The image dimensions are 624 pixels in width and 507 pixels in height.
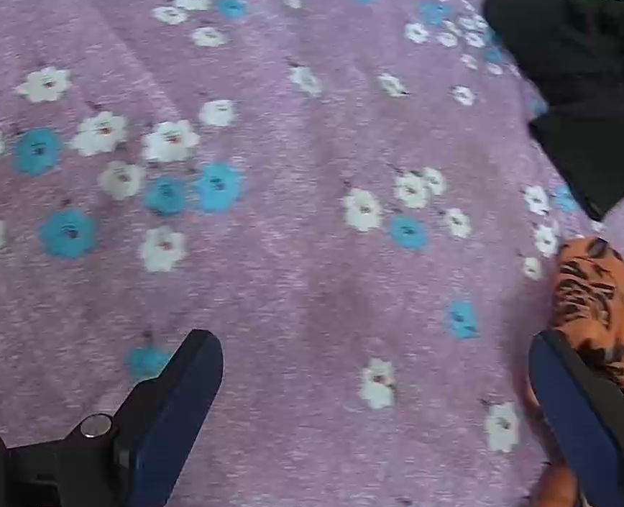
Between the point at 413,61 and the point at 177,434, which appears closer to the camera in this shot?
the point at 177,434

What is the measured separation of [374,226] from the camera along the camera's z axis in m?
0.24

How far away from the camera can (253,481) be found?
147mm

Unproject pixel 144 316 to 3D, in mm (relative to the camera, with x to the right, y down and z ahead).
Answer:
(-65, 25, 162)

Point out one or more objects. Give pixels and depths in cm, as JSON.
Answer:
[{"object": "crumpled black garment", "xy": [599, 81], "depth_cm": 37.4}, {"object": "purple flowered bedsheet", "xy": [232, 225], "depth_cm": 20.0}]

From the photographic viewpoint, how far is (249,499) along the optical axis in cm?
14.3

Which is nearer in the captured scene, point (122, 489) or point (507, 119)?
point (122, 489)

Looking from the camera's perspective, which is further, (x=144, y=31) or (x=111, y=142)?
(x=144, y=31)

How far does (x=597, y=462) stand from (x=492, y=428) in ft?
0.48

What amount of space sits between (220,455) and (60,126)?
0.524 ft

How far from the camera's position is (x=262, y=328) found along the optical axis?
182 millimetres

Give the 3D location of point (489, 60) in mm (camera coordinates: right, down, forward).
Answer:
(187, -206, 413)

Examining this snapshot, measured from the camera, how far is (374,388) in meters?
0.19

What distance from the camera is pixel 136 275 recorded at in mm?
168

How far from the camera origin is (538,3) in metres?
0.40

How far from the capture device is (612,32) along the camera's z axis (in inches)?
18.05

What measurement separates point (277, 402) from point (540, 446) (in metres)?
0.15

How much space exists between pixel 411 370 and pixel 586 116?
1.143 feet
